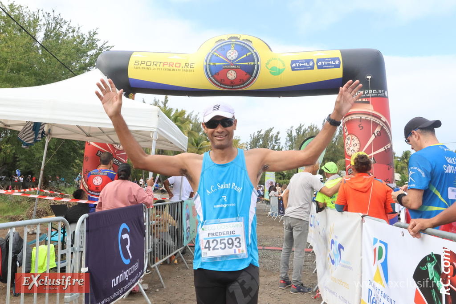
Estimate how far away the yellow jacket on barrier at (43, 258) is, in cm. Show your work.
Edges: (43, 244), (43, 272)
Real size ≈ 32.2 cm
Apparent size = 272 - 244 = 28 px
Focal length ≈ 320 px
Depth = focal length · real size / apparent size = 320 · 32.2 / 28 = 368.0 cm
